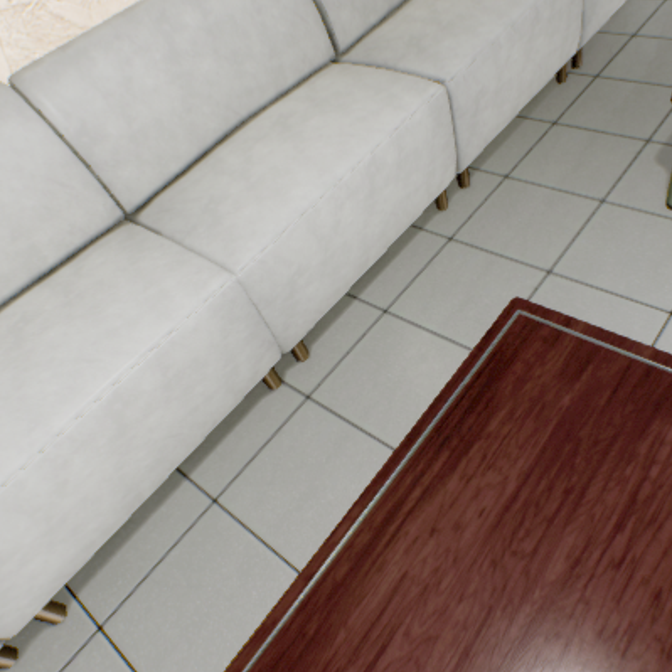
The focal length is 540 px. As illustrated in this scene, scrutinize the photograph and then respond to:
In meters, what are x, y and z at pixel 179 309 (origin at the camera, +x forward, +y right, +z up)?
(1.73, -0.47, 0.08)

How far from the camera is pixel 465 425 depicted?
1.26 m

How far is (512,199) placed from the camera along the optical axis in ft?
8.28

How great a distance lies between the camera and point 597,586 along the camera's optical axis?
3.13 ft

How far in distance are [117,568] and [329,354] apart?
3.49ft

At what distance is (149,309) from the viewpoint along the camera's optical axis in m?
1.75

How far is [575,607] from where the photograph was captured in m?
0.95

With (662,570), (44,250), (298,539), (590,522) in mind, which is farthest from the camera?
(44,250)

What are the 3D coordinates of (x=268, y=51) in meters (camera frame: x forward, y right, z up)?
(2.29, -0.26, 1.15)

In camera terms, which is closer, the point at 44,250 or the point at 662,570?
the point at 662,570

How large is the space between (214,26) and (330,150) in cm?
67

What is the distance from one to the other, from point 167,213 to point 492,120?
1.52m

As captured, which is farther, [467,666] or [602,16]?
[602,16]

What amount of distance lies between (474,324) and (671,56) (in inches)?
86.6

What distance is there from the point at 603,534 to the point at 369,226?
4.79 feet

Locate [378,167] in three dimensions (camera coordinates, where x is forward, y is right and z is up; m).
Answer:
(2.07, 0.17, 0.64)

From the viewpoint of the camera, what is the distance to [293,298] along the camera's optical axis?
199 cm

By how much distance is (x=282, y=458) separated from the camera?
1.99 m

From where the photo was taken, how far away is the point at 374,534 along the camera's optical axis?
1.16 m

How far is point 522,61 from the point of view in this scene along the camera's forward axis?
2511mm

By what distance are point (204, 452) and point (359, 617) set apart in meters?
1.19

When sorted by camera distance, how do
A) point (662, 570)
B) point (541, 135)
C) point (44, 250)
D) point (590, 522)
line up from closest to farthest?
point (662, 570) → point (590, 522) → point (44, 250) → point (541, 135)

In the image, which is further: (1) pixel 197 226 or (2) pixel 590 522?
(1) pixel 197 226
